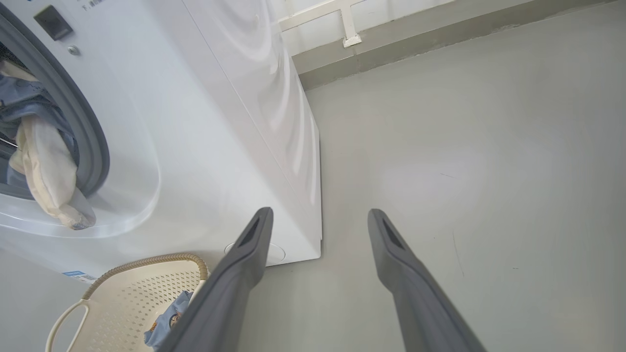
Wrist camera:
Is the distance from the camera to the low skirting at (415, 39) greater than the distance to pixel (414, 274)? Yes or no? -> yes
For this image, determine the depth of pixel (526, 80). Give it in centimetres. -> In camera coordinates, pixel (526, 80) has a depth of 59.6cm.
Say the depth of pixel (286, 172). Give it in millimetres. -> The depth of pixel (286, 172) is 366mm.
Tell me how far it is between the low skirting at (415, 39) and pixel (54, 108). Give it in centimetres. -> The low skirting at (415, 39) and pixel (54, 108) sit about 94.0cm from each other.
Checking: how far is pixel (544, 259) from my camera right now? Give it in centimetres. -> The estimated depth of pixel (544, 259) from the camera is 34.0cm.
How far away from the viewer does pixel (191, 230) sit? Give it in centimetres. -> In camera coordinates, pixel (191, 230) has a depth of 37.3cm.
